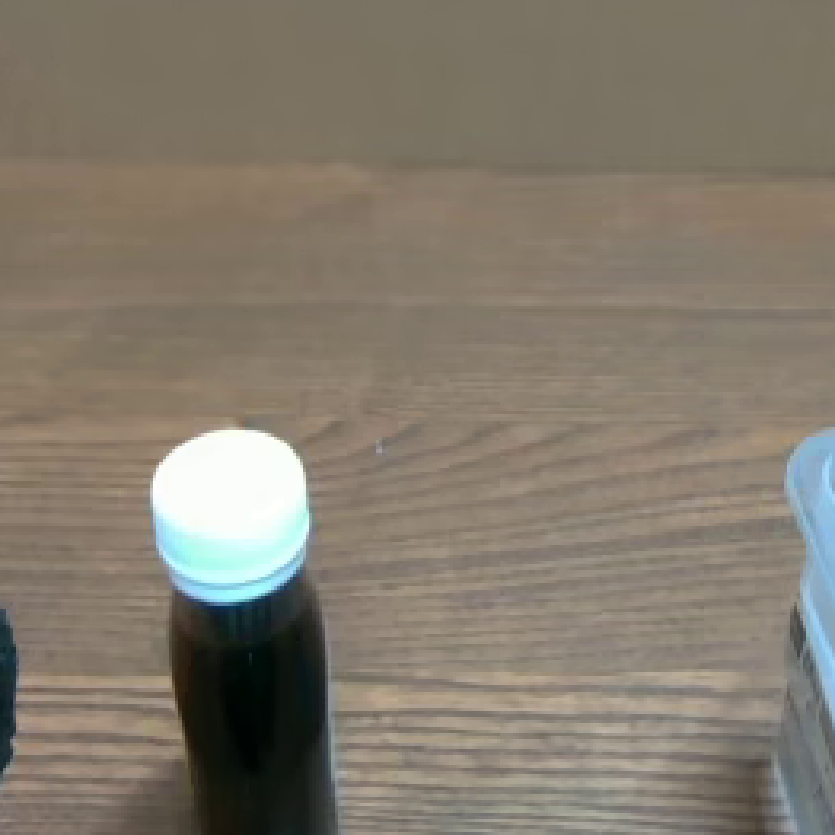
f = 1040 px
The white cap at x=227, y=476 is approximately 0.028 m in width.
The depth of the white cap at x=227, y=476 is 0.201 m.
